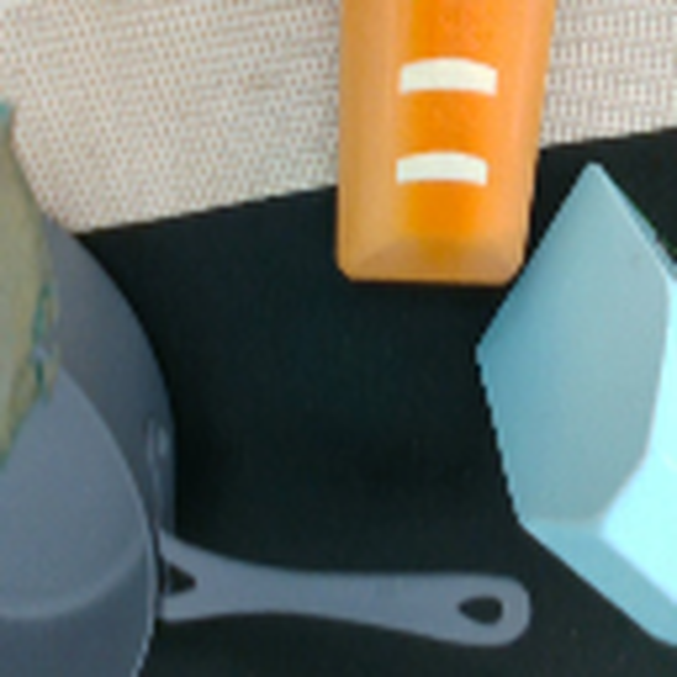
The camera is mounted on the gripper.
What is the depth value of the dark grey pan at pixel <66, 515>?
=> around 19.7 cm
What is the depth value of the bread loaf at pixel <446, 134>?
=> around 14.5 cm
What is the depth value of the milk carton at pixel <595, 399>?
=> around 14.1 cm
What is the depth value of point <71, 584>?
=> around 20.6 cm
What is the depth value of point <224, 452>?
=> around 19.7 cm
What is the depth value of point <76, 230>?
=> around 17.4 cm
